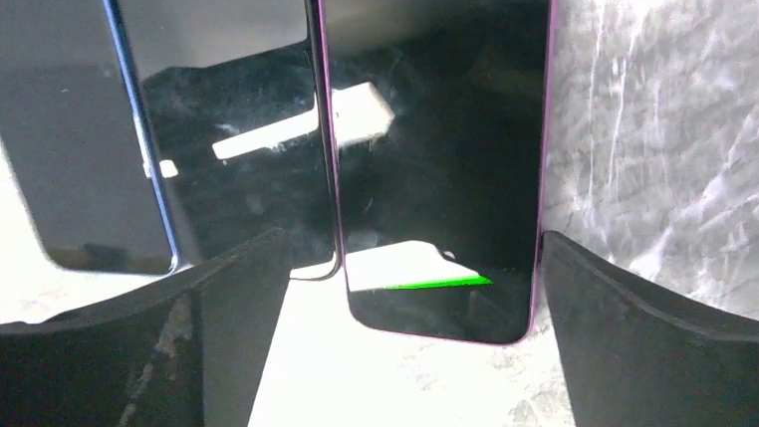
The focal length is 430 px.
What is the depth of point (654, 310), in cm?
7.9
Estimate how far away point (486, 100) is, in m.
0.13
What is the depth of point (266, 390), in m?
0.20
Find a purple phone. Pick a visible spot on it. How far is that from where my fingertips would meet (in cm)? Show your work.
Where the fingertips would meet: at (413, 240), depth ≈ 14.9 cm
Purple phone: at (435, 18), depth ≈ 13.1 cm
Forward = object depth − fingertip depth = 13.1 − 14.9 = -1.8 cm
Right of the fingertips ≈ 0.7 cm
Down from the fingertips ≈ -6.9 cm
Distance = √(forward² + right² + down²) = √((-1.8)² + 0.7² + (-6.9)²) = 7.2 cm
